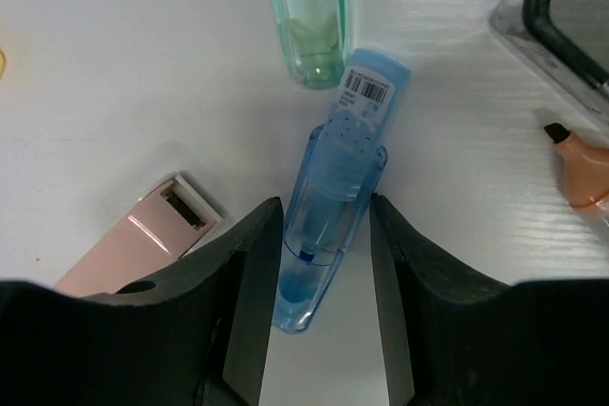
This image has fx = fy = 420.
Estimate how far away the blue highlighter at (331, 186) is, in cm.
15.2
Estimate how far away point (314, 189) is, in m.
0.143
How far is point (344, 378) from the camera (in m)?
0.176
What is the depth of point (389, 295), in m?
0.093
